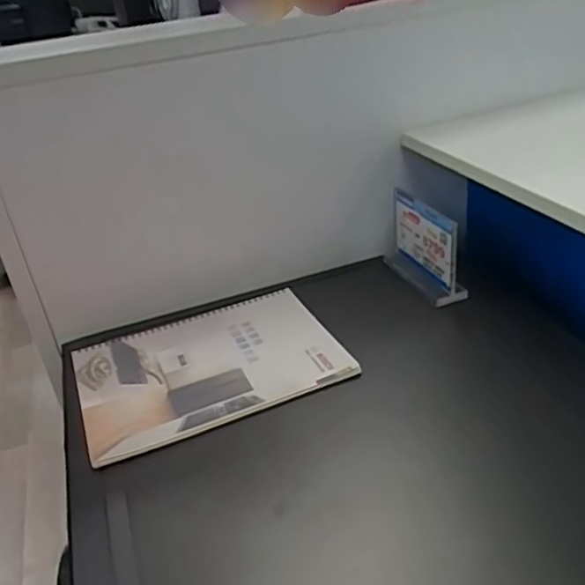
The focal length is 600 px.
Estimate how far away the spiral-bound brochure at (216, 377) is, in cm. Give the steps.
Endpoints: (86, 447), (354, 357)
Actual size ≈ 33.5 cm
Apparent size = √((354 - 86)² + (447 - 357)²) = 283 px
Distance = focal length × actual size / apparent size = 600 × 33.5 / 283 = 71.0 cm
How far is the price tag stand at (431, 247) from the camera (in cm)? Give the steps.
Endpoints: (413, 196), (430, 303)
Actual size ≈ 14.5 cm
Apparent size = √((430 - 413)² + (303 - 196)²) = 108 px
Distance = focal length × actual size / apparent size = 600 × 14.5 / 108 = 80.6 cm
